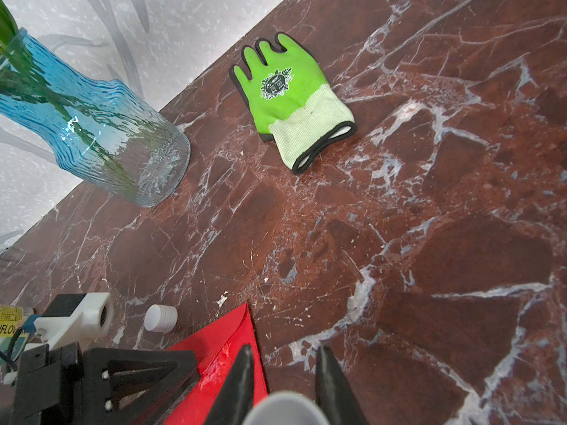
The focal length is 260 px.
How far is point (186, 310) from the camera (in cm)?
26.8
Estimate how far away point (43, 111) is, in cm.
26.9
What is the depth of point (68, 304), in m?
0.229
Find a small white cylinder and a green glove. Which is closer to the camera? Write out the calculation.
Small white cylinder: pixel (161, 316), depth ≈ 25.4 cm
Green glove: pixel (302, 117), depth ≈ 28.0 cm
Comparison: 25.4 < 28.0
Closer to the camera: small white cylinder
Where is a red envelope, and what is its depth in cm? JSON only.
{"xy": [217, 343], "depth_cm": 23.0}
